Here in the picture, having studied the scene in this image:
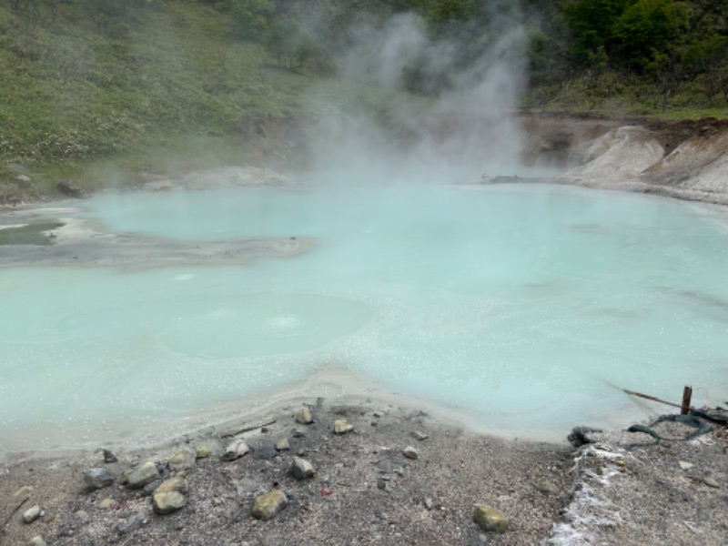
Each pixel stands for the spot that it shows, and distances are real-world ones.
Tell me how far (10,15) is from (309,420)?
28.8 metres

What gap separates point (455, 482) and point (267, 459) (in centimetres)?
133

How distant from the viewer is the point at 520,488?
3.44 m

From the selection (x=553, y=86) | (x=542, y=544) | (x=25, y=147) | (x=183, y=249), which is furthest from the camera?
(x=553, y=86)

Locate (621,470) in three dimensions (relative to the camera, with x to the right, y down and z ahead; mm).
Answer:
(1694, 1304, 3484)

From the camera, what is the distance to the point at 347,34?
38.1 meters

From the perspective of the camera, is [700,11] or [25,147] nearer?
[25,147]

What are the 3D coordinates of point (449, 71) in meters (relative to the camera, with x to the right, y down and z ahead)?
(5.05, -11.96, 31.38)

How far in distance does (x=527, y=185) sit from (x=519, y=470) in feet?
50.9

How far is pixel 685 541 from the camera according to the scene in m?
2.84

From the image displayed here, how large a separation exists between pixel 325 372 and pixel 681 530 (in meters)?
3.26

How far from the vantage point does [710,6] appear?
28984mm

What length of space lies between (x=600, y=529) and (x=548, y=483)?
52cm

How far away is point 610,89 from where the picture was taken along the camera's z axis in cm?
2506

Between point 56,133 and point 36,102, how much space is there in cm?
216

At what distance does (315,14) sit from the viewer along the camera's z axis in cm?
4128

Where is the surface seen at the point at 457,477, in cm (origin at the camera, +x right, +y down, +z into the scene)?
(63, 138, 357)

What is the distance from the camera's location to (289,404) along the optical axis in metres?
4.71

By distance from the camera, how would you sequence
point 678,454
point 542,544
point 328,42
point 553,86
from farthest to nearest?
1. point 328,42
2. point 553,86
3. point 678,454
4. point 542,544

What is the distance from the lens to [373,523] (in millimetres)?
3104

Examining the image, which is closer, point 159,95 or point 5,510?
point 5,510

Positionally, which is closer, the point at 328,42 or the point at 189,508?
the point at 189,508

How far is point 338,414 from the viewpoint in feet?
14.8
